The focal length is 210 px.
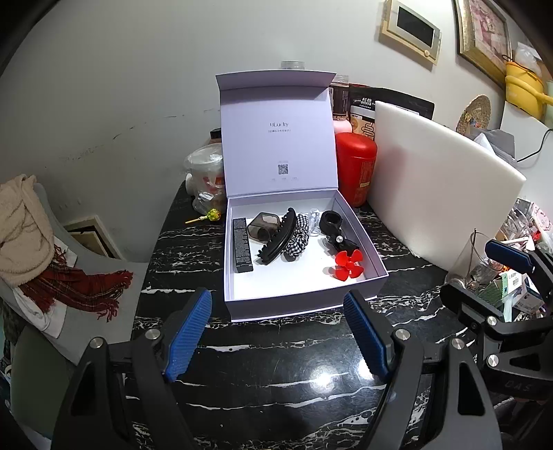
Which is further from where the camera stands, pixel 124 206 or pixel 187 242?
pixel 124 206

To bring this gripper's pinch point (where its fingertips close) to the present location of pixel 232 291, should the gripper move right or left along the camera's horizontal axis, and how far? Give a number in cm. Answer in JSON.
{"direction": "left", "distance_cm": 6.1}

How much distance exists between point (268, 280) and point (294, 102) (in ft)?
1.111

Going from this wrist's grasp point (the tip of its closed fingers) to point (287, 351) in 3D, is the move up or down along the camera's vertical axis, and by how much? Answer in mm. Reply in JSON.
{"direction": "down", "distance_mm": 118}

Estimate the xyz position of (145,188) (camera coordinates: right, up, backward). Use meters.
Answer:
(-0.434, 0.151, -0.600)

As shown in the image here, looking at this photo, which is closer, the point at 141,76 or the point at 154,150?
the point at 141,76

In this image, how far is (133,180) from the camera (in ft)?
1.875

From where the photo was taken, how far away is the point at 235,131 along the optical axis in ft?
1.198

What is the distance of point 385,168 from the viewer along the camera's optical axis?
1.248 ft

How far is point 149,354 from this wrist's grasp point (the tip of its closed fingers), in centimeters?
8.6

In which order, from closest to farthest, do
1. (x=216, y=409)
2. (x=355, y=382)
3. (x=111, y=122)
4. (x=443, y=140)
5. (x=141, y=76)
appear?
(x=216, y=409), (x=355, y=382), (x=443, y=140), (x=141, y=76), (x=111, y=122)

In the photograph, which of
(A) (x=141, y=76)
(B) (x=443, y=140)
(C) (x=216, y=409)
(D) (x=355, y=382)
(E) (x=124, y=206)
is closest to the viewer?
(C) (x=216, y=409)

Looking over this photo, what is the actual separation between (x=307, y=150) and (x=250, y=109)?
5.44 inches

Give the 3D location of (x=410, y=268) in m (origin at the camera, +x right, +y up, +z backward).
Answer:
(0.251, -0.064, -0.332)

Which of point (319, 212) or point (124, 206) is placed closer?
point (319, 212)

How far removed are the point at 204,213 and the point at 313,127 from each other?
288 mm

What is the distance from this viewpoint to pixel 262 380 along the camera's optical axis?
216 millimetres

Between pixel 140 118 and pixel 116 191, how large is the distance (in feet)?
0.930

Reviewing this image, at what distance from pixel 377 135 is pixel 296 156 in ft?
0.608

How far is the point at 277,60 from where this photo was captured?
404mm

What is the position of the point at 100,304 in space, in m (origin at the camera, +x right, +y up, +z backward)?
(-0.634, -0.254, -0.542)

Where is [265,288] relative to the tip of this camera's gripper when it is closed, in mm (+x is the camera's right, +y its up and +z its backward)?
(-15, -48, -185)

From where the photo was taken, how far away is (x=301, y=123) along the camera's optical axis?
1.223ft

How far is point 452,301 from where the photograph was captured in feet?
0.328

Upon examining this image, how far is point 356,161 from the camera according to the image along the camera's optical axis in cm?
38.1

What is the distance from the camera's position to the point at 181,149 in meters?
0.536

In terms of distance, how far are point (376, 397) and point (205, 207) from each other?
451mm
